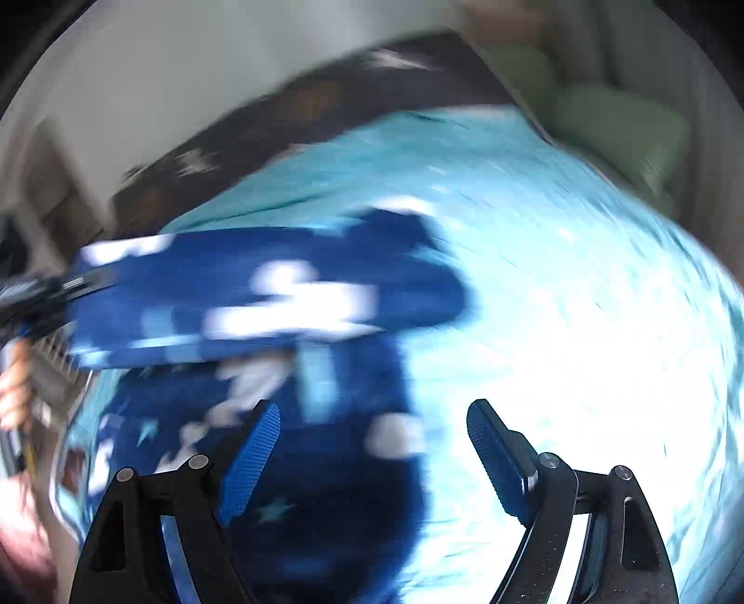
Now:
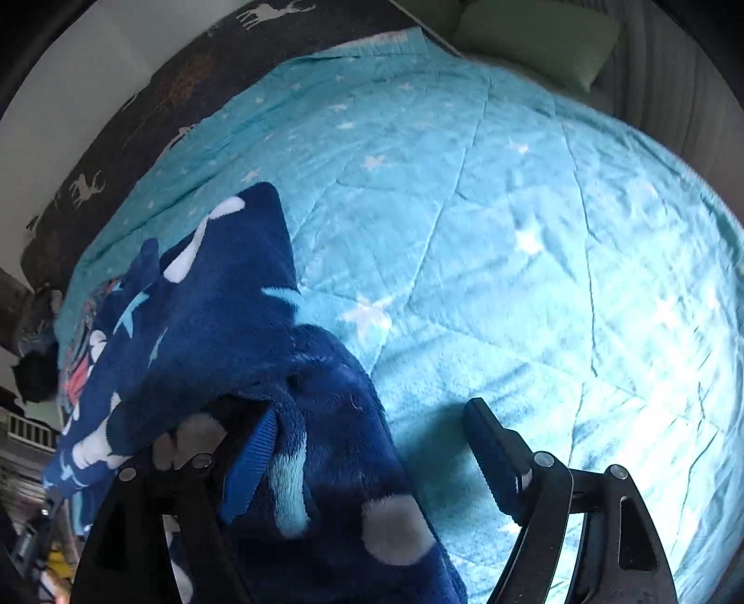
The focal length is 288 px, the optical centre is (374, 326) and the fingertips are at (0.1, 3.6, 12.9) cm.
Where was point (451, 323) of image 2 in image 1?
[484, 341]
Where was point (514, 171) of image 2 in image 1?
[553, 249]
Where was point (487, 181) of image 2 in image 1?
[532, 254]
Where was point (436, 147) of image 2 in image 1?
[501, 221]
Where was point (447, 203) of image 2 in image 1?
[497, 262]
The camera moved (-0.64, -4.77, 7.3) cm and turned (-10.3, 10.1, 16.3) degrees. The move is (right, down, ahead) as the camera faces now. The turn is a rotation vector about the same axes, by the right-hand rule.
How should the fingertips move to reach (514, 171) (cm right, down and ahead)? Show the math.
In image 1: (553, 249)
Lens distortion: too large to triangulate
Estimated depth: about 18.7 cm
Right of the camera: about 11.3 cm
Down from the camera: about -12.6 cm
From the fingertips = (right, down, depth) - fingertips = (11.3, -12.6, 18.7) - (0.1, 3.6, 12.9) = (11.2, -16.2, 5.8) cm
Between the fingers? no
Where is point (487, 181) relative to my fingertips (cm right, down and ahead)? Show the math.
In image 1: (532, 254)
Lens distortion: too large to triangulate
Estimated depth: about 18.4 cm
Right of the camera: about 8.5 cm
Down from the camera: about -10.9 cm
From the fingertips = (right, down, depth) - fingertips = (8.5, -10.9, 18.4) - (0.1, 3.6, 12.9) = (8.4, -14.5, 5.5) cm
Between the fingers? no
